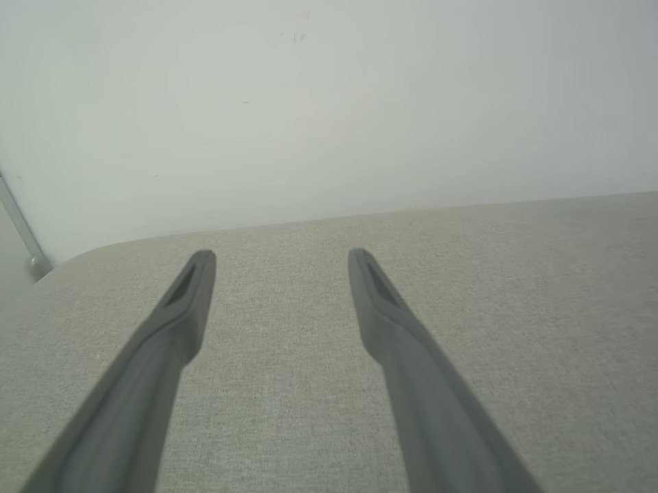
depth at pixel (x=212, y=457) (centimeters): 20.7
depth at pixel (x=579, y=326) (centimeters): 28.0
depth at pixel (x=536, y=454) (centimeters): 20.4
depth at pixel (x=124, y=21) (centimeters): 52.3
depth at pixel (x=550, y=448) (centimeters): 20.7
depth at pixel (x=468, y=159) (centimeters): 66.9
